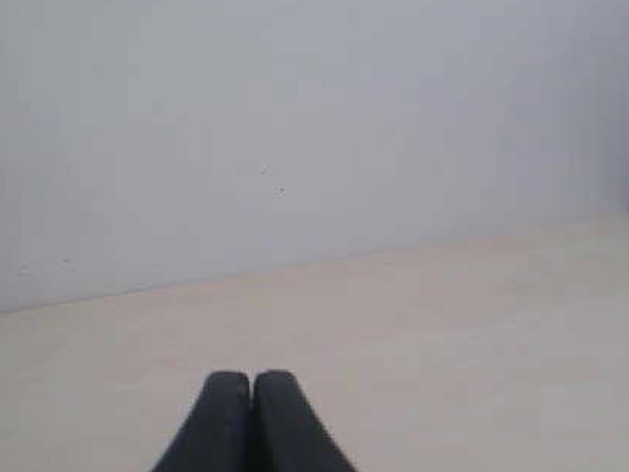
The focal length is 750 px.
**Question:** What depth would a depth sensor at the camera report for the point at (485, 122)? Tell me briefly.
**Answer:** Roughly 27.1 in from the viewpoint.

**Question:** Quick one: depth of the point at (588, 211)? Tell me briefly.
**Answer:** Roughly 29.5 in.

**Question:** For this image, determine the depth of the point at (470, 152). Tell me briefly.
**Answer:** 27.5 in or so.

**Question:** Depth order question: does the point at (3, 302) come after the point at (32, 436) going away from the camera?
**Answer:** Yes.

